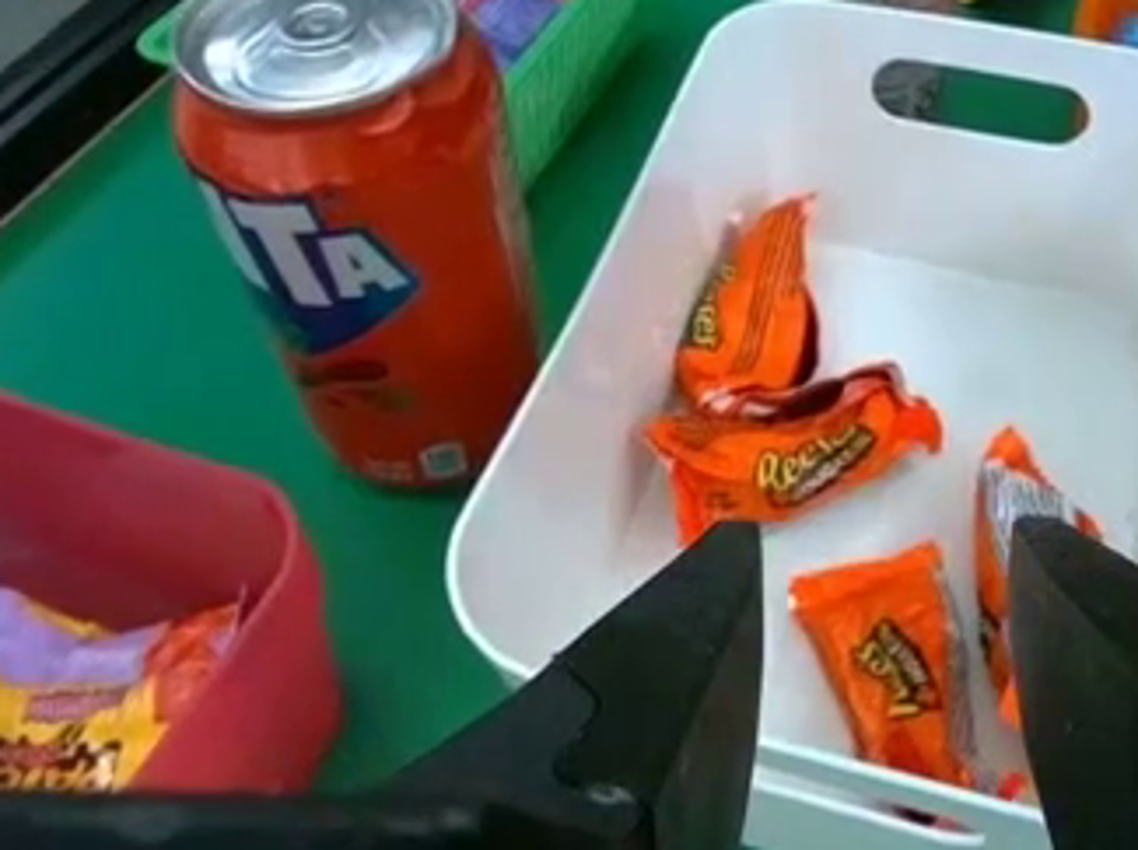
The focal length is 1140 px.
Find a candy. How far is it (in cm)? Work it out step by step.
Position in the image: (877, 610)
Edge pixels: (837, 691), (960, 661)
Span in the image = √((960 − 837)² + (691 − 661)²) = 127 px
Physical span ≈ 2.7 cm
Distance from the camera = focal length × physical span ÷ span in the image = 1140 × 2.7 ÷ 127 = 24.2 cm
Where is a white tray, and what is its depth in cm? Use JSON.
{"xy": [1017, 260], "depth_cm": 33.1}
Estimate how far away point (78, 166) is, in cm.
37.9
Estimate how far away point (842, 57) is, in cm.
30.1
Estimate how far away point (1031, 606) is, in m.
0.09
